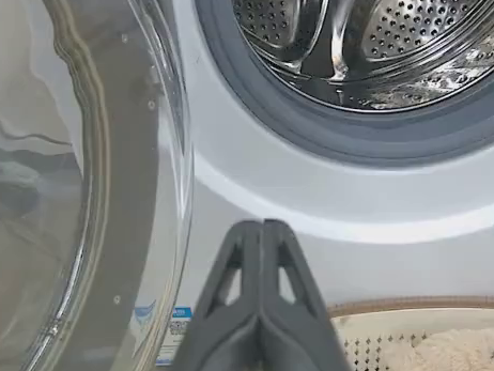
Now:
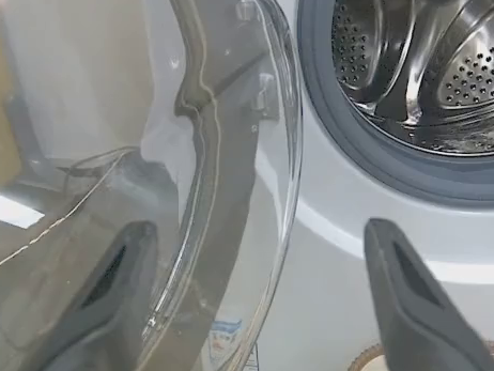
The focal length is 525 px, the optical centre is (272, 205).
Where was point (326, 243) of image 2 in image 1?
[245, 212]
